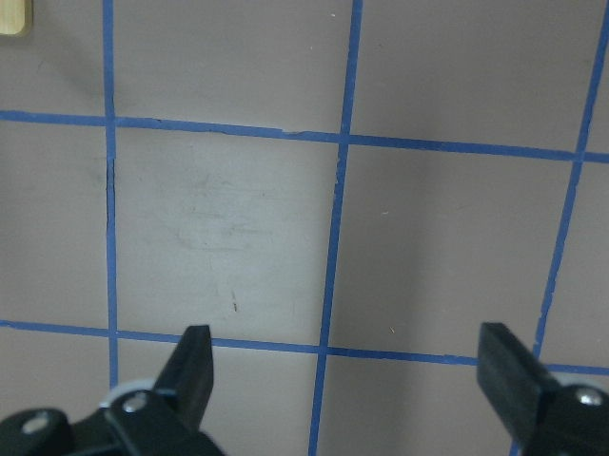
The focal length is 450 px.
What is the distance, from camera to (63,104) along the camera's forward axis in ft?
1.46

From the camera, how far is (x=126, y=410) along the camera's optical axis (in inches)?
3.77

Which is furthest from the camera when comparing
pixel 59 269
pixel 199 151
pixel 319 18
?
pixel 59 269

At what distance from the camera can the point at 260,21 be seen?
0.43 m

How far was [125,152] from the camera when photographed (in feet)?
1.49

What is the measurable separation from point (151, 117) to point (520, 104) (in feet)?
1.21

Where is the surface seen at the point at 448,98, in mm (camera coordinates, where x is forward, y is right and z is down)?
(442, 135, -127)

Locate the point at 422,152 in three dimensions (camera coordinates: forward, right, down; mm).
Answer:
(454, 112, -76)

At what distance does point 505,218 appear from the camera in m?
0.47

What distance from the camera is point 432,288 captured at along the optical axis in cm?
48.7

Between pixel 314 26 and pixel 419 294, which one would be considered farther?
pixel 419 294

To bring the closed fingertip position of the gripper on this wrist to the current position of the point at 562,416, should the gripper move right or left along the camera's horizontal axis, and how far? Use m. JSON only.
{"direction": "right", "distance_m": 0.041}

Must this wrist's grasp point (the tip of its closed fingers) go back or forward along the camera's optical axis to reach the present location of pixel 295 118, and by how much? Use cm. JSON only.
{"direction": "forward", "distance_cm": 28.8}

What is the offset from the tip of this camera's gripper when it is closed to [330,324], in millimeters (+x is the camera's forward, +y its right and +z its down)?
(338, 9, 71)

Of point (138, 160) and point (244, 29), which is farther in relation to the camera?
point (138, 160)

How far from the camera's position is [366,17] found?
425 millimetres

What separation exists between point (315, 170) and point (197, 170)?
12.1 centimetres

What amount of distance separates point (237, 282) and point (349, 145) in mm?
190

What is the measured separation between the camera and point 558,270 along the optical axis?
1.582 ft

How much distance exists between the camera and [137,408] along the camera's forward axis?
0.319 feet

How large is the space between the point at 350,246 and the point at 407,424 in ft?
0.75

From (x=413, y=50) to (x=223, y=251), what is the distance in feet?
0.92

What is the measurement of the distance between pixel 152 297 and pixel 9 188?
186 mm

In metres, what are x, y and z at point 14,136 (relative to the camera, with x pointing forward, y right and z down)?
(0.452, -0.303, -0.092)

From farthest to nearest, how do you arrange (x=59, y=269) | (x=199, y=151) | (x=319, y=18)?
(x=59, y=269) → (x=199, y=151) → (x=319, y=18)

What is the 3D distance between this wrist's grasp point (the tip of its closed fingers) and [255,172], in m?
0.32
